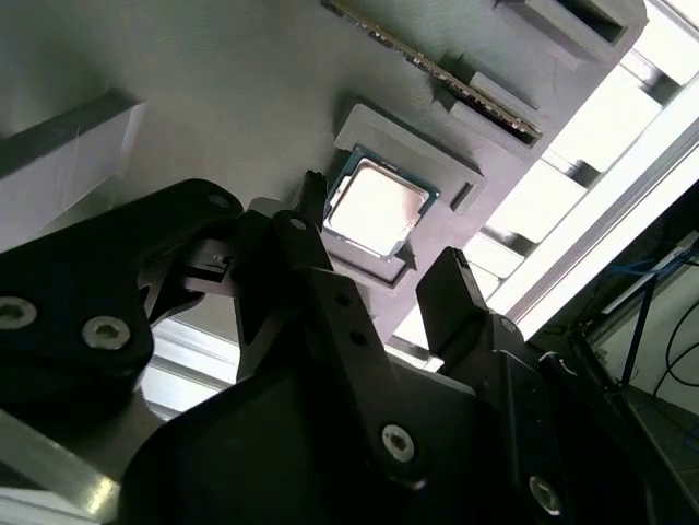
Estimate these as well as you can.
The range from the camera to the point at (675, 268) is 104.8 cm.
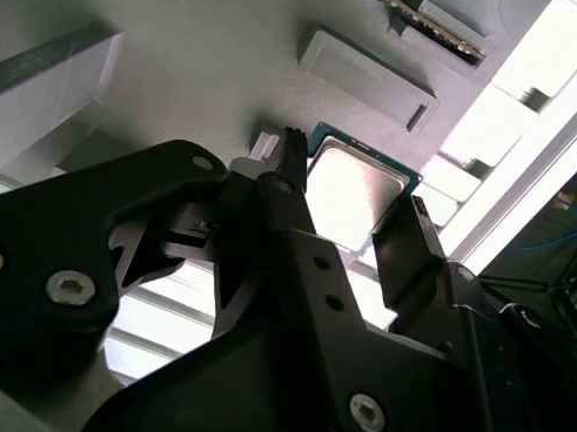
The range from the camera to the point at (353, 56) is 18.1 cm.
